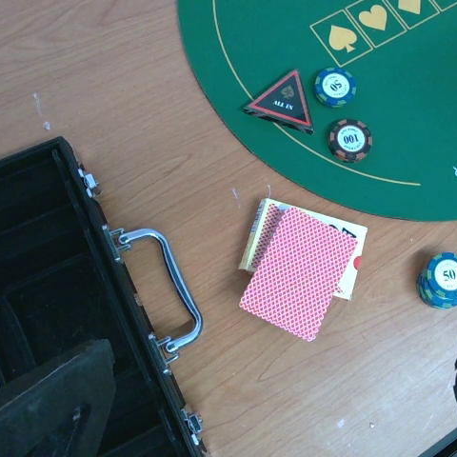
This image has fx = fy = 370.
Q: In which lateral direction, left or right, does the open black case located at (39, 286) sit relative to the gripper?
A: left
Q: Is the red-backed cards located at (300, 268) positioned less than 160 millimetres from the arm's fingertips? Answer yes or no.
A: no
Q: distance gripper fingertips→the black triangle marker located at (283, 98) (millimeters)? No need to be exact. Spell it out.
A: three hundred millimetres
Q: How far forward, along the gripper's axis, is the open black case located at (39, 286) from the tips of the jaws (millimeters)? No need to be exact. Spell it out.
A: one hundred seventy-nine millimetres
